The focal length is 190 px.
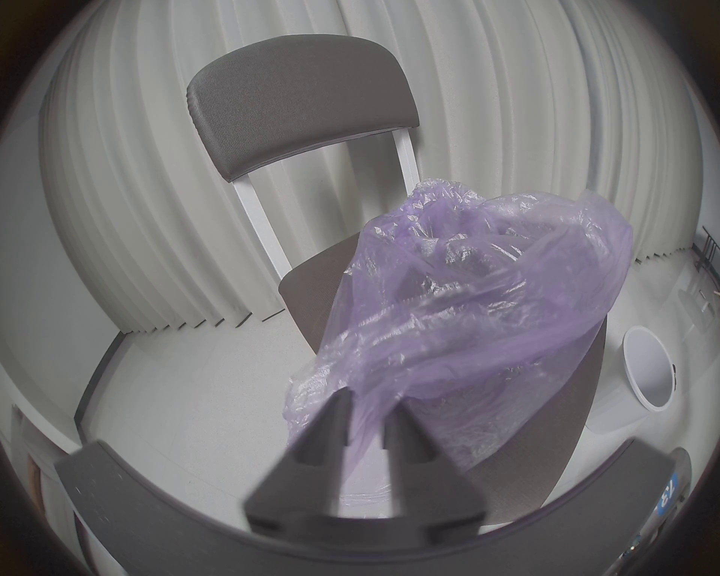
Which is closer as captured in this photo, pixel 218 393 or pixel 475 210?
pixel 475 210

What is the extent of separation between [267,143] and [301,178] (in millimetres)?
316

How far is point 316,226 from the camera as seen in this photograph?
1.953ft

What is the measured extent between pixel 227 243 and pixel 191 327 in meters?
0.799

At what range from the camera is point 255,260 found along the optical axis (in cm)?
66.2

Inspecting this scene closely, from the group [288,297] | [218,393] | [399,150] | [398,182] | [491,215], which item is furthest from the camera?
[218,393]

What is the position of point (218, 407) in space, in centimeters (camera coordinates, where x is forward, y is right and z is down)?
(57.6, -54.6, 45.7)

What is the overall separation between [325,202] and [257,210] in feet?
1.104

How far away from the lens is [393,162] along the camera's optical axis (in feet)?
1.300

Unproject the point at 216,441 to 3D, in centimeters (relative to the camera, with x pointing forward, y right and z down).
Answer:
(46.6, -49.8, 53.1)

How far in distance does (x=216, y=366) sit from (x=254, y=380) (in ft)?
0.896

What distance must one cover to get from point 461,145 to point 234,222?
2.466 ft

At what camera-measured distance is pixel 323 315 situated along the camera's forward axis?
8.40 inches

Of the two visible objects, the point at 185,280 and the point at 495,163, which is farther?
the point at 185,280

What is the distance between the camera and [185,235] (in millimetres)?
606

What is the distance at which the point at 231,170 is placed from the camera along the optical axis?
20.5cm

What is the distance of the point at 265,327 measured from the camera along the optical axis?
869 millimetres

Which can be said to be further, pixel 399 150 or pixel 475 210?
pixel 399 150

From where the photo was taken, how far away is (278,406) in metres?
0.559

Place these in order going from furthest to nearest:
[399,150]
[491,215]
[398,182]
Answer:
[398,182]
[399,150]
[491,215]

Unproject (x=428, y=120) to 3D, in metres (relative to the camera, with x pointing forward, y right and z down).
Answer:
(0.377, 0.172, -0.423)

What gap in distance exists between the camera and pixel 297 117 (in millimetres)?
212

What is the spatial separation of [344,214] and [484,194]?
44.1 cm
